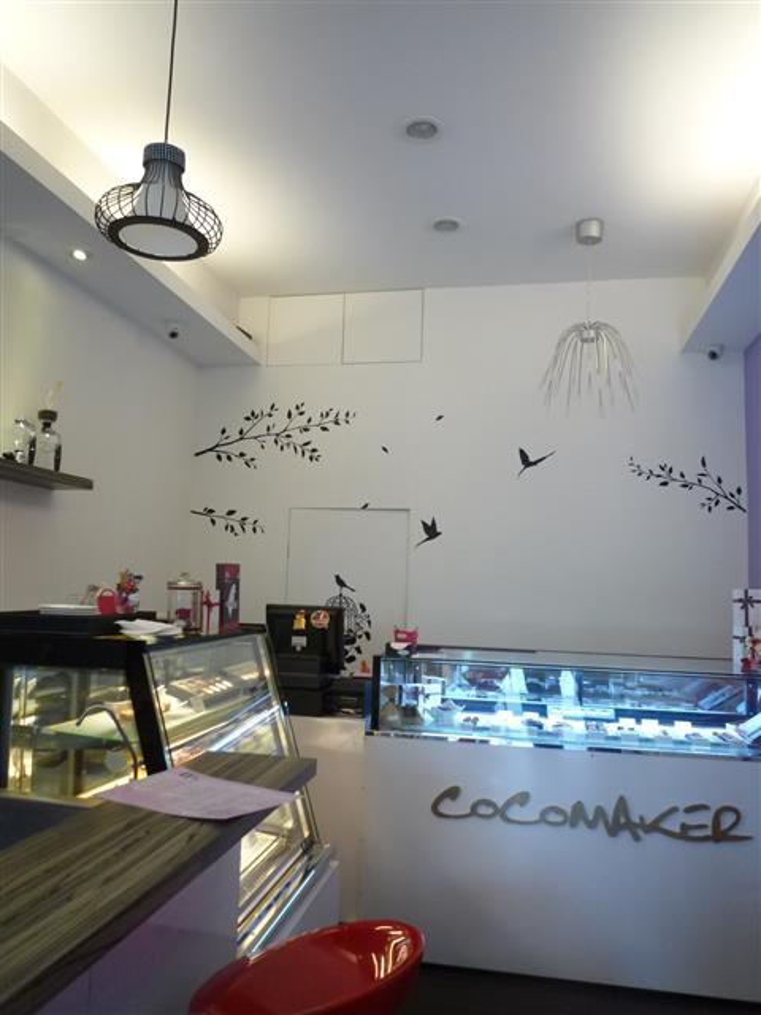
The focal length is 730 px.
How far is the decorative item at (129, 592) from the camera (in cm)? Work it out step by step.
Endpoints: (131, 571), (124, 613)
Physical size ≈ 16.9 cm
Size in pixels = sqrt((131 - 124)^2 + (613 - 571)^2) = 43 px
Distance from the camera = focal length * physical size / size in pixels = 730 * 16.9 / 43 = 286.9 cm
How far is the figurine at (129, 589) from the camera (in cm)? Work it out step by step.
Endpoints: (130, 571), (124, 613)
Physical size ≈ 17.1 cm
Size in pixels = sqrt((130 - 124)^2 + (613 - 571)^2) = 42 px
Distance from the camera = focal length * physical size / size in pixels = 730 * 17.1 / 42 = 297.2 cm
